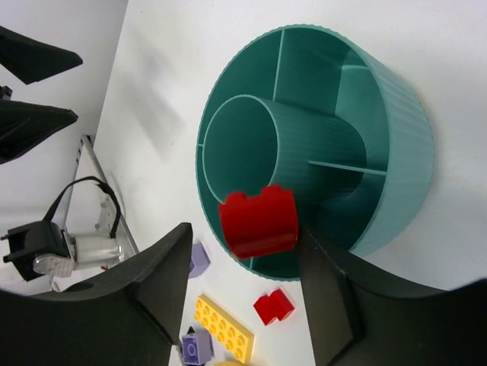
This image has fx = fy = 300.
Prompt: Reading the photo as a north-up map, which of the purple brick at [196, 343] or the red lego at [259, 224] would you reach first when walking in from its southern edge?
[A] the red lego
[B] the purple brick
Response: [B]

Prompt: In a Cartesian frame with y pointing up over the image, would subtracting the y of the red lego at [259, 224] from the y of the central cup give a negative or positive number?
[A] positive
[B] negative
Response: [A]

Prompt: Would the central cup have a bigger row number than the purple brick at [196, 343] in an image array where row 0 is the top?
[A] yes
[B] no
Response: [B]

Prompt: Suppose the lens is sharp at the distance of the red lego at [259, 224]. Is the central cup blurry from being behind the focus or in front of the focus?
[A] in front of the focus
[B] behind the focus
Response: [B]

